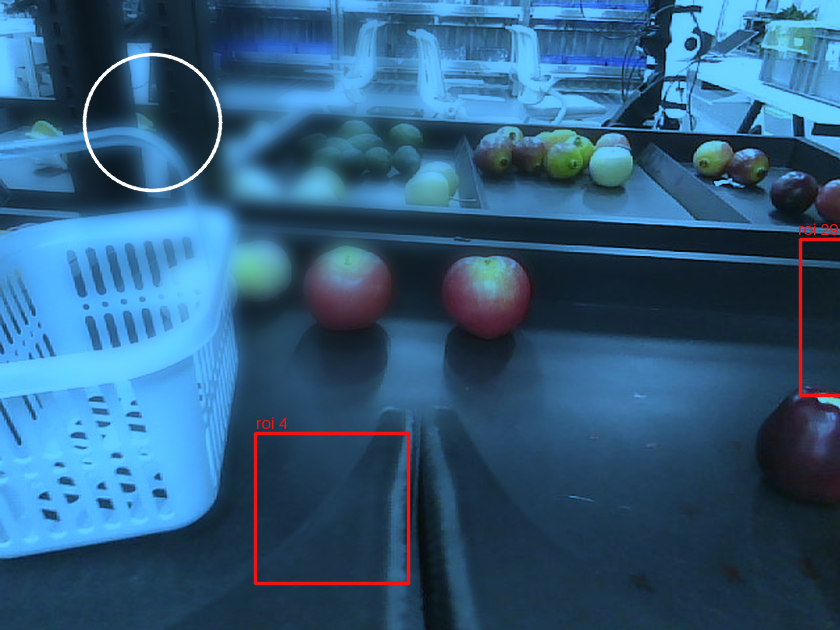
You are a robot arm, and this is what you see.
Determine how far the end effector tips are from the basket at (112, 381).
28.0 centimetres.
